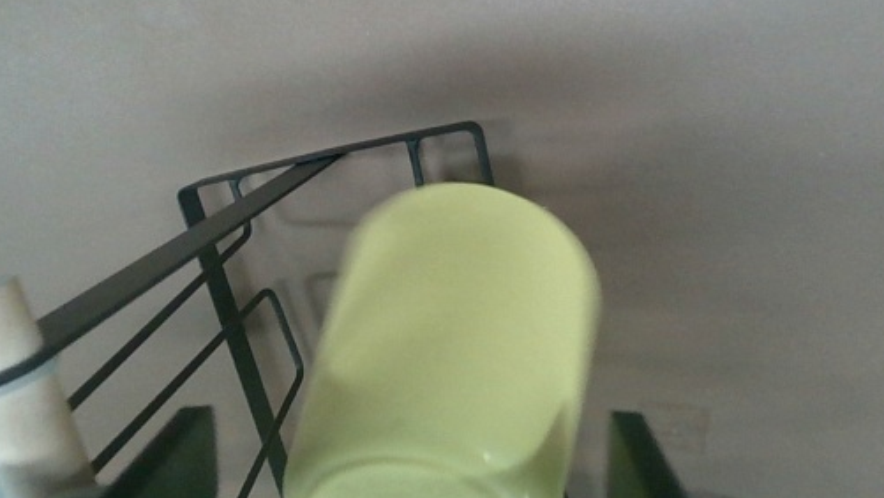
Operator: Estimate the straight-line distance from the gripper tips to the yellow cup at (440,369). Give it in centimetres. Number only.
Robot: 2
